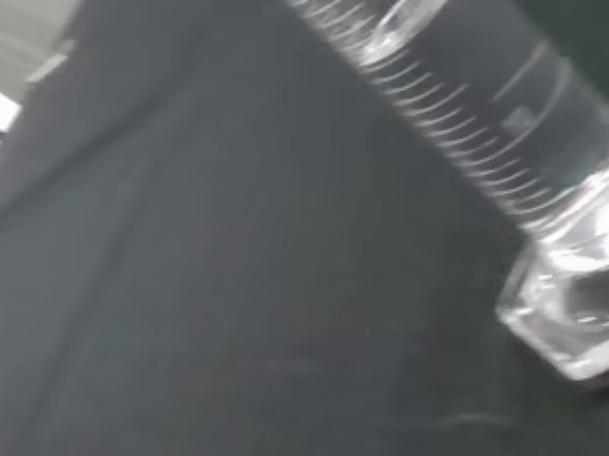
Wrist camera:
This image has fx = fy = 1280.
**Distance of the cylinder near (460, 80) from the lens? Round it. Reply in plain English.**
It's about 0.22 m away.

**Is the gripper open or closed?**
This cannot be determined, as no gripper fingers are clearly visible in the photo.

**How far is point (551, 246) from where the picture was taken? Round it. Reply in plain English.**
Looks like 0.24 m.

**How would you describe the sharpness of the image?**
Somewhat blurry, with soft detail.

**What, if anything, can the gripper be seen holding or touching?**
No gripper is discernible in the photo, so nothing can be seen being held or touched by it.

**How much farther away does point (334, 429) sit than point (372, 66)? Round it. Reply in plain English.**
by 0.07 m

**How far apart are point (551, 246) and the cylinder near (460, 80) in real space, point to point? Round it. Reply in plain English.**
About 0.04 m.

